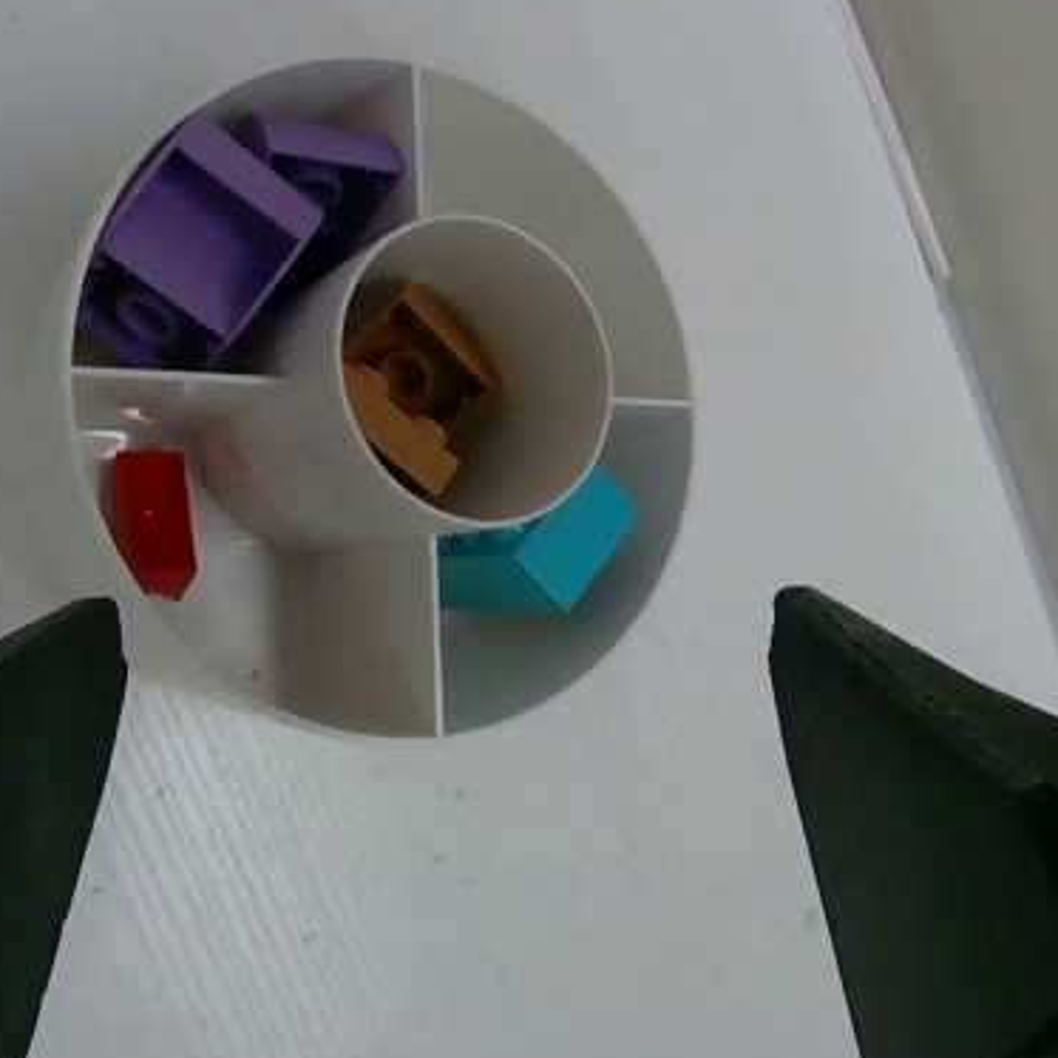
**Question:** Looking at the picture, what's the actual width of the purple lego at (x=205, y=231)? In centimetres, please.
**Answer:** Best guess: 3 centimetres.

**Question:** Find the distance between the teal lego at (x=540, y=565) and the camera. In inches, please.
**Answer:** Its depth is about 10 inches.

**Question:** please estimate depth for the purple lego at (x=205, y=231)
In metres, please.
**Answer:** Approximately 0.22 metres.

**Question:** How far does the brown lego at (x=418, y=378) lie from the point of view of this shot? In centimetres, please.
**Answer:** It's about 27 centimetres away.

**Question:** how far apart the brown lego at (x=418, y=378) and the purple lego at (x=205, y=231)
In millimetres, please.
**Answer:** Best guess: 65 millimetres.

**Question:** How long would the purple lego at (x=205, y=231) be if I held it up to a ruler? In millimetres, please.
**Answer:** About 52 millimetres.

